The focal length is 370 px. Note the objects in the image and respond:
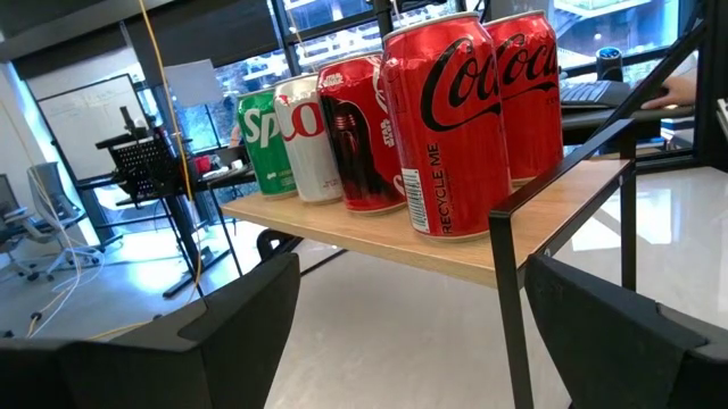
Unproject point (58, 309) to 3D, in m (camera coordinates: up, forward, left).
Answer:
(-0.780, 2.804, 2.377)

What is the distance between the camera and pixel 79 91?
3.406 m

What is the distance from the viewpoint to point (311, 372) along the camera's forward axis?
0.362 m

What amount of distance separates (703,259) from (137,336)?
1.686 ft

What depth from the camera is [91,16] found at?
319.6 cm

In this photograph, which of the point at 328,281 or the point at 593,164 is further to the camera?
the point at 328,281

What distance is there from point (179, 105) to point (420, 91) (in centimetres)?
320.7

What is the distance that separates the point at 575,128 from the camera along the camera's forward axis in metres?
0.879

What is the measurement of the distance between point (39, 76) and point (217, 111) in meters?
1.928

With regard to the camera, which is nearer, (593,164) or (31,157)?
(593,164)

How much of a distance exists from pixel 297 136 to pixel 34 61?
454.4 centimetres

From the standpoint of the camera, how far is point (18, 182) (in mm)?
3426

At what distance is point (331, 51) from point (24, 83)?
3024mm

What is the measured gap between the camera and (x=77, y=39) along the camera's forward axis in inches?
130.05

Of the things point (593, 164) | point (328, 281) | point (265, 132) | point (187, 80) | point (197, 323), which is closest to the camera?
point (197, 323)

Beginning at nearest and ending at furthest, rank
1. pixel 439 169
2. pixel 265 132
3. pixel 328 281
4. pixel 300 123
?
1. pixel 439 169
2. pixel 300 123
3. pixel 265 132
4. pixel 328 281

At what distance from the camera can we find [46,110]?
11.573 ft

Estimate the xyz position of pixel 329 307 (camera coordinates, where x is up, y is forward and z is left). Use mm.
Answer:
(-126, 470, 49)

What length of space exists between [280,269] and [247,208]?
351mm

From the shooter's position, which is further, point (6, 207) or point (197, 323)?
point (6, 207)

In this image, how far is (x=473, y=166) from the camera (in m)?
0.196

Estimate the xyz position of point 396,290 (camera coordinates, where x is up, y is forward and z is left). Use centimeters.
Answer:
(-10.5, 47.2, -3.7)

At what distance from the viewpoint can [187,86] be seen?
290.6 cm
